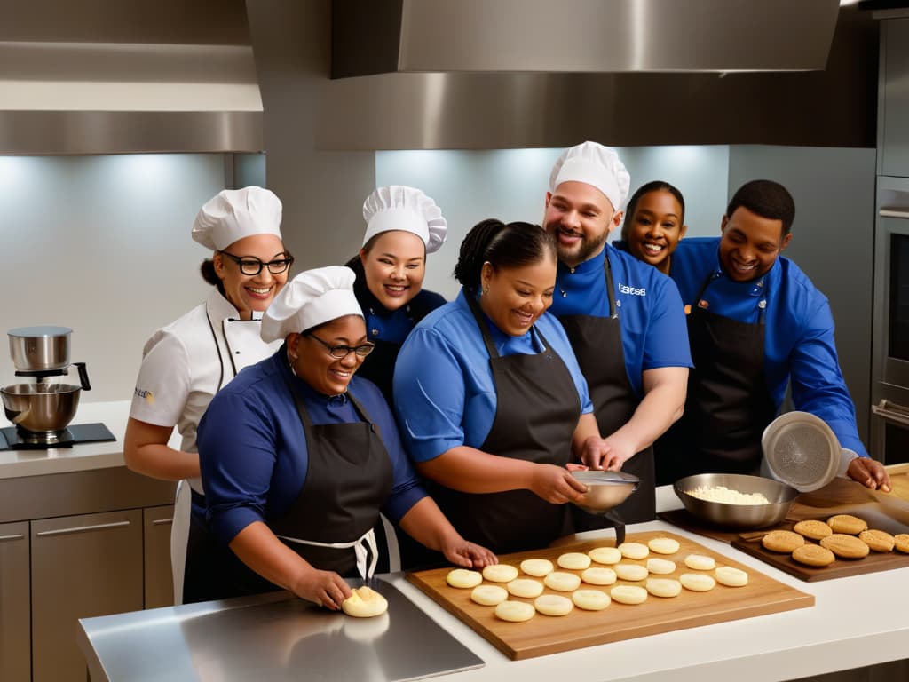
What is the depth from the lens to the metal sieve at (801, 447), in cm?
247.3
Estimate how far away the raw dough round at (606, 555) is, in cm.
208.8
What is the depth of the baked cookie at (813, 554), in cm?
209.2
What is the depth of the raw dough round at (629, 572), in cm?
200.0
